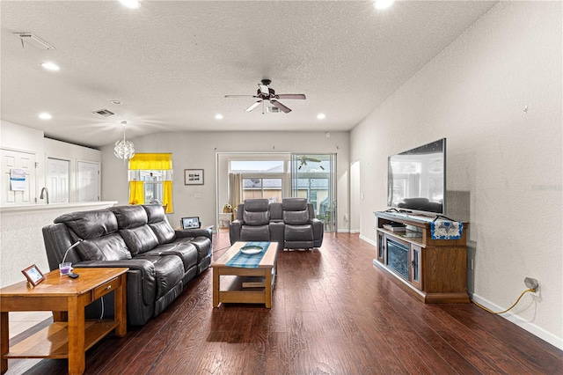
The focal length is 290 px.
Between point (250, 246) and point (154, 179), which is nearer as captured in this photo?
point (250, 246)

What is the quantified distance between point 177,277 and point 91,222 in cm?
92

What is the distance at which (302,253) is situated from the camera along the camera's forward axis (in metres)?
5.20

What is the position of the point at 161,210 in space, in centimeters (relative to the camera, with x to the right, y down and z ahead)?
(-171, 33, 413)

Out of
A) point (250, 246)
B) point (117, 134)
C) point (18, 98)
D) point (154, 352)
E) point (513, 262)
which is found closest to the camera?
point (154, 352)

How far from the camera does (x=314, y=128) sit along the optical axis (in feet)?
24.3

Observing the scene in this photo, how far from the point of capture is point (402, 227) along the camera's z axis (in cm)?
371

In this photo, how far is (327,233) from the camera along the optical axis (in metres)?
7.58

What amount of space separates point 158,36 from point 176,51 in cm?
33

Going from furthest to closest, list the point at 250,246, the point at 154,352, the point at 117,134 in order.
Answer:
the point at 117,134 > the point at 250,246 > the point at 154,352

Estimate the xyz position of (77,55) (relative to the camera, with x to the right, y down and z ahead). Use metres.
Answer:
(-2.33, -1.51, 3.32)

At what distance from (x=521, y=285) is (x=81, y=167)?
867 centimetres

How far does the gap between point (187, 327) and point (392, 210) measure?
316cm

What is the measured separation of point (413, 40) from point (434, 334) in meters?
2.86

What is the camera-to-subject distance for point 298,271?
3.97m

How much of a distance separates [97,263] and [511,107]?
3.65 m

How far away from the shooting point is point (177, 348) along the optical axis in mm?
2031

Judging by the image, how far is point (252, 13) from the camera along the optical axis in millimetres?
2645

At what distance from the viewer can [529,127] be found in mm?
2273

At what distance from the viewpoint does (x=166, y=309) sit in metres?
2.72

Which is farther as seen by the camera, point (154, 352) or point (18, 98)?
point (18, 98)

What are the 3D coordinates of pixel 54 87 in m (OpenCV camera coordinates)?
(-3.34, -1.47, 4.29)

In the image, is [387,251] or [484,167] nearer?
[484,167]
